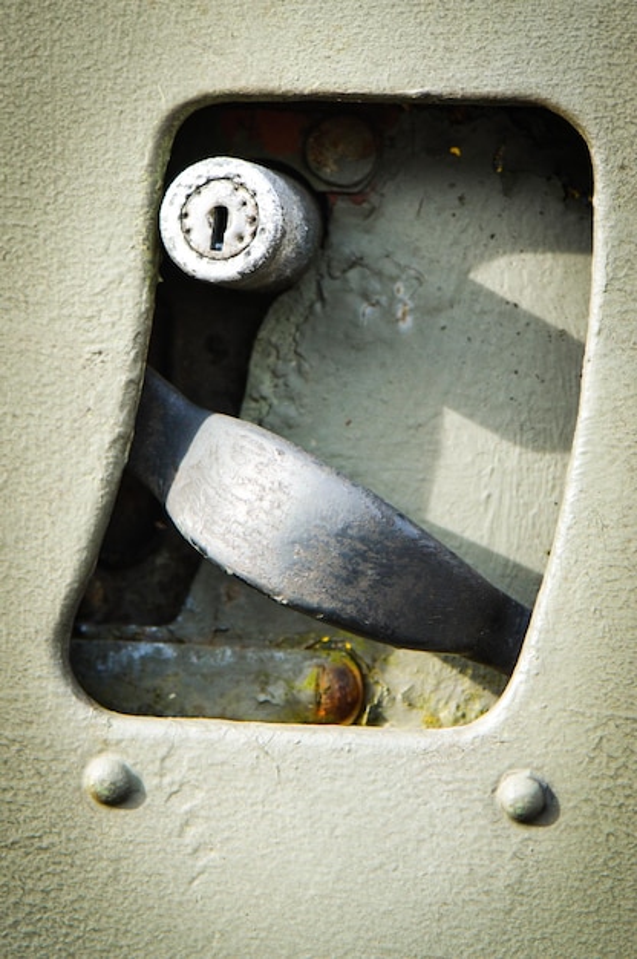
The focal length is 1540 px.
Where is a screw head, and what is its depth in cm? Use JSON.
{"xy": [342, 150], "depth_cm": 35.2}
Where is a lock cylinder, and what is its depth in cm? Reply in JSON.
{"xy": [239, 224], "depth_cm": 31.1}
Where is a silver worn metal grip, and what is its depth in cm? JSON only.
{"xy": [316, 535], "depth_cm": 30.9}
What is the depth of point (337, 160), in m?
0.35
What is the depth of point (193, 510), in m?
0.32
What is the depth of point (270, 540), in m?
0.31
